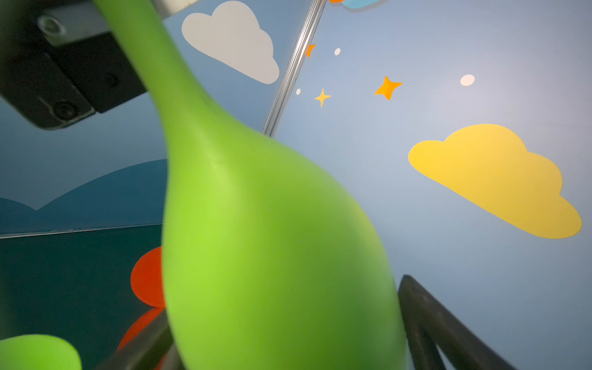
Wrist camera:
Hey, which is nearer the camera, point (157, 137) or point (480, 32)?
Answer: Point (480, 32).
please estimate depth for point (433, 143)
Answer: 43.2 cm.
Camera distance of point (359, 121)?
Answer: 55.4 cm.
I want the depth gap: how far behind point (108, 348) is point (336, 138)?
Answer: 22.3 cm.
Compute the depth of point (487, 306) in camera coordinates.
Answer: 36.1 cm.
